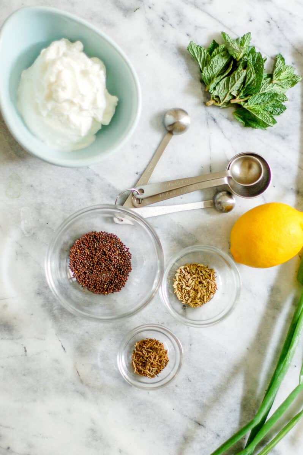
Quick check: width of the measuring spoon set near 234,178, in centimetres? 9.4 cm
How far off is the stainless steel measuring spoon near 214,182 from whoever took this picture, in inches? 23.7 in
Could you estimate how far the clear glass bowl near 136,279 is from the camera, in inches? 24.2 in
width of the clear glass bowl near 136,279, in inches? 4.5 in
